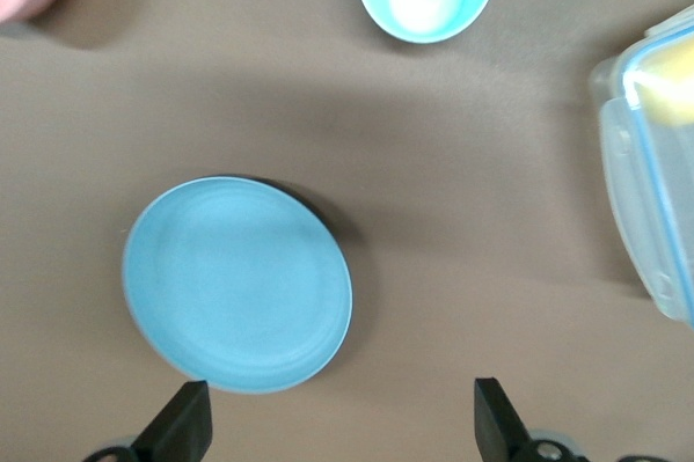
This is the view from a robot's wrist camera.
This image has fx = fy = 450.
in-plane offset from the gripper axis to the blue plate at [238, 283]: 10.6 centimetres to the left; 2.1 centimetres down.
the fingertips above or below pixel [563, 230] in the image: Below.
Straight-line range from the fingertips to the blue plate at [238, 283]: 25.4 centimetres.
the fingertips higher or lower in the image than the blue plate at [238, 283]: Lower.
